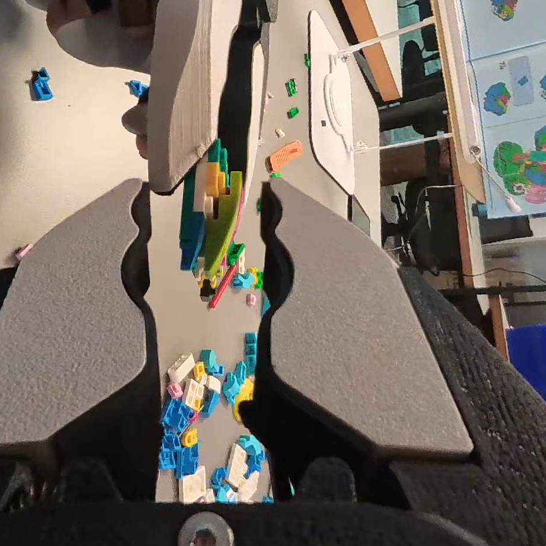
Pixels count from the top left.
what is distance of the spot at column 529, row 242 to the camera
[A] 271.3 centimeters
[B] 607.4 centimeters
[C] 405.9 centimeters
[C]
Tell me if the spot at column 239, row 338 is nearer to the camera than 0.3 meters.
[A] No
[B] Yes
[A]
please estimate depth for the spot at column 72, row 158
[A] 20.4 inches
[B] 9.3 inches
[B]
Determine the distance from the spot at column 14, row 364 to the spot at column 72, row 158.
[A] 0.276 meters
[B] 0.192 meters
[B]
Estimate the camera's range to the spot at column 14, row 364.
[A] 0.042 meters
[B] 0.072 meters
[B]
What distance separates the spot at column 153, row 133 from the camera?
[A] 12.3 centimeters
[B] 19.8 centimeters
[A]
